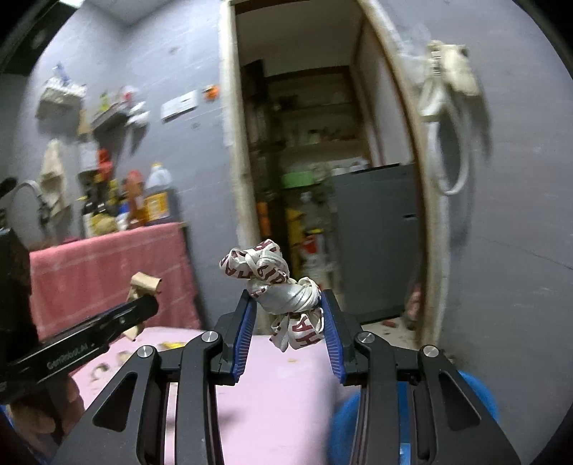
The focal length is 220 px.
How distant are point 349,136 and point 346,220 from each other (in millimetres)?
1196

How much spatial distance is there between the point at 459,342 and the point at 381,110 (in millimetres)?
1592

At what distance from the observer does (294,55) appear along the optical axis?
4.895 feet

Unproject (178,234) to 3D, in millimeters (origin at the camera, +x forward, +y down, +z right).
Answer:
(727, -16, -375)

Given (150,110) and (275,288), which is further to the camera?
(150,110)

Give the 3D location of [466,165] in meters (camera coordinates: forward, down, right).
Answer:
(0.513, -0.245, 0.605)

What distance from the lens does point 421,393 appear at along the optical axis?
48mm

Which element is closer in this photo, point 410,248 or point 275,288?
point 275,288

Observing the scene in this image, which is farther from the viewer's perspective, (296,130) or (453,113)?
(296,130)

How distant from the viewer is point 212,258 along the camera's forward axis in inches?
32.00

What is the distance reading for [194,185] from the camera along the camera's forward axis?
778 millimetres

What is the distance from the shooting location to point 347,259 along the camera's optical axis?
110.3 centimetres

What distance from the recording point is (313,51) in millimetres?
1439

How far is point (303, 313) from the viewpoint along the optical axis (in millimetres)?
113

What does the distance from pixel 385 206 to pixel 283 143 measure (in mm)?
1275

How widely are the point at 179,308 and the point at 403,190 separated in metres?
1.159

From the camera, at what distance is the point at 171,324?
608mm
